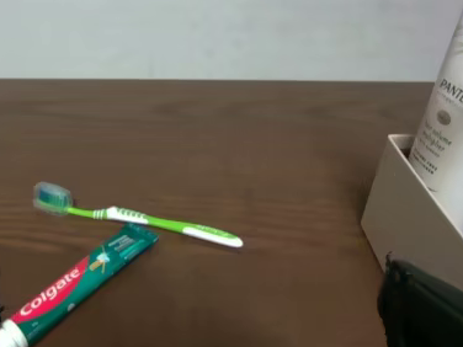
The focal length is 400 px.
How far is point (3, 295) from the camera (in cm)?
28.9
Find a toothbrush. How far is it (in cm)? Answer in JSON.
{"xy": [51, 196], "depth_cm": 35.6}
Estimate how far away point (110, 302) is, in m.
0.284
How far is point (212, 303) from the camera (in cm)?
28.3
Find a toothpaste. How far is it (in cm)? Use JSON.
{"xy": [21, 331], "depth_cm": 24.6}
